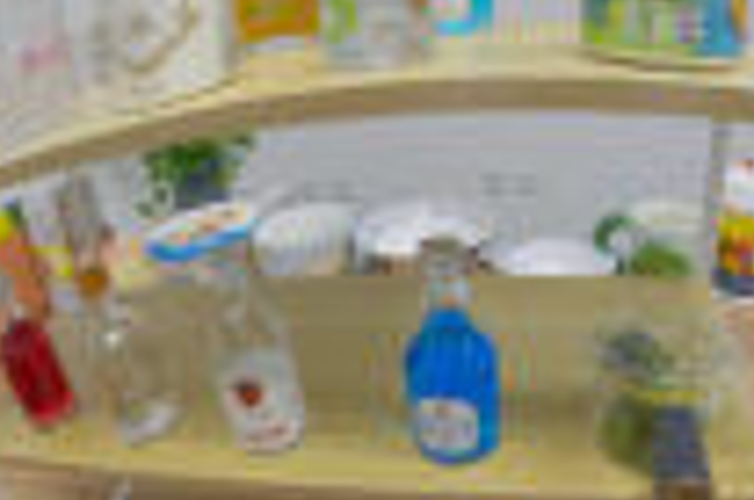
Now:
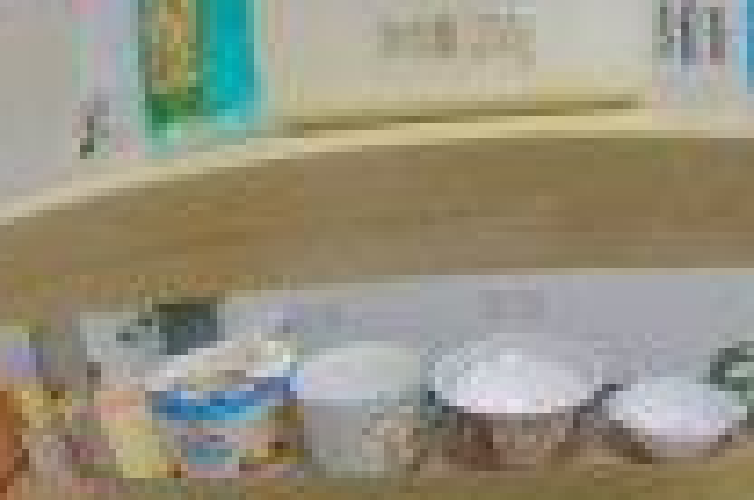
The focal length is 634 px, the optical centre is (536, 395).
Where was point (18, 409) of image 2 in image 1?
[45, 265]
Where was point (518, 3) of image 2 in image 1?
[156, 79]
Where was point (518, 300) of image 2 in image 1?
[515, 181]
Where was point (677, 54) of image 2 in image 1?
out of view
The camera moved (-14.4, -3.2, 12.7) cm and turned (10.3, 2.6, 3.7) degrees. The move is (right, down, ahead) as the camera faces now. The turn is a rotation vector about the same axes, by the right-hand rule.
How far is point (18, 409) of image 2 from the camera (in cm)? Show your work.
Match in image 1: (45, 265)
Lens distortion: too large to triangulate
Estimated depth ≈ 51.7 cm
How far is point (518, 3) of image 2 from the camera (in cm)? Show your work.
Match in image 1: (156, 79)
Lens distortion: too large to triangulate
Estimated depth ≈ 5.2 cm
